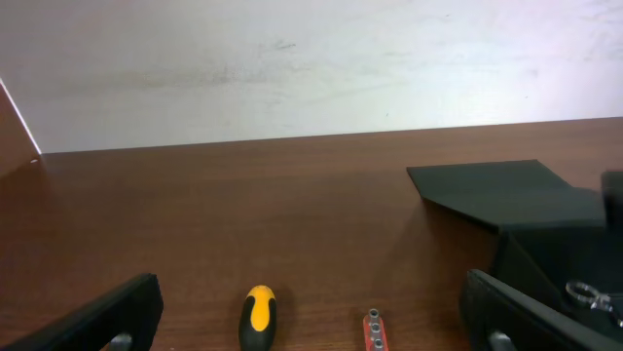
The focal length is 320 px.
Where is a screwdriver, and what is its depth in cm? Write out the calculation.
Pixel: (258, 318)
Opposite edges: (240, 318), (275, 318)
Size in pixels = 275 - 240 = 35 px
Actual size ≈ 2.7 cm
Distance from the camera = focal length · actual size / size in pixels = 320 · 2.7 / 35 = 24.7 cm
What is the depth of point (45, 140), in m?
0.600
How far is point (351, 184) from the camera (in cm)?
46.2
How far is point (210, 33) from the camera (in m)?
0.523
